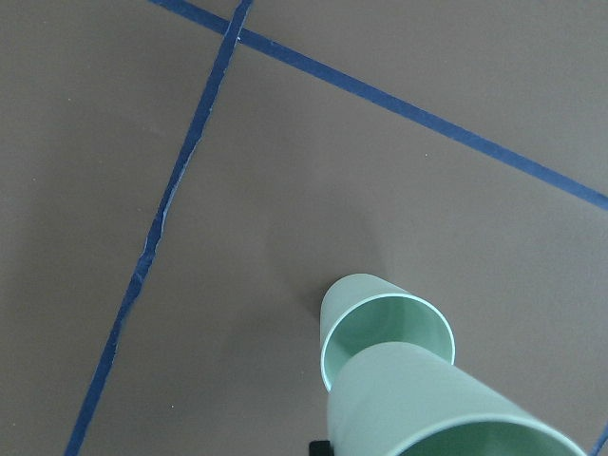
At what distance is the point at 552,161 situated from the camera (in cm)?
32.5

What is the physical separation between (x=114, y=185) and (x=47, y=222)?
53 mm

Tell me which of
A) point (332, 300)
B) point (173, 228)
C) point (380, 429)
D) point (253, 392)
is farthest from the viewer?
point (253, 392)

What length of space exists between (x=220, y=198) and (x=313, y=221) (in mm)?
67

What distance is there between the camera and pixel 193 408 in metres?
0.329

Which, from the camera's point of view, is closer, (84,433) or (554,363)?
(84,433)

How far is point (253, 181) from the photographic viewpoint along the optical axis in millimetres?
309

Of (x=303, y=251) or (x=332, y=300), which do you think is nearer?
(x=332, y=300)

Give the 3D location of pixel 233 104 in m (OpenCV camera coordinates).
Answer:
(-0.048, -0.086, 0.300)

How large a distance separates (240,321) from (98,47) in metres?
0.209

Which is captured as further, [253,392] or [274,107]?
[253,392]

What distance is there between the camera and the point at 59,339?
313 mm

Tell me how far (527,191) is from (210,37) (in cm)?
25.1

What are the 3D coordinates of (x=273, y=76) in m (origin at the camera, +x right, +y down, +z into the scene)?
(-0.021, -0.104, 0.299)

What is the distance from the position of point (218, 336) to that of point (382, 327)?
11.9 centimetres

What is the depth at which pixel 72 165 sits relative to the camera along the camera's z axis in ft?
0.973

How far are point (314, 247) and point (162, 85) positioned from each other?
151mm

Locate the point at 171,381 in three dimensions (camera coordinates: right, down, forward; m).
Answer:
(-0.097, 0.111, 0.324)

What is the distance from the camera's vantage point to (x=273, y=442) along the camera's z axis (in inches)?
13.35

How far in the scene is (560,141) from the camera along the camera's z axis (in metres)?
0.323

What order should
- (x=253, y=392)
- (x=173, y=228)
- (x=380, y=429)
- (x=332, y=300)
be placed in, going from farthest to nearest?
1. (x=253, y=392)
2. (x=173, y=228)
3. (x=332, y=300)
4. (x=380, y=429)

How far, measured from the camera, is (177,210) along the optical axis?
0.307 meters

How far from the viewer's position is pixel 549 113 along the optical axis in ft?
1.048
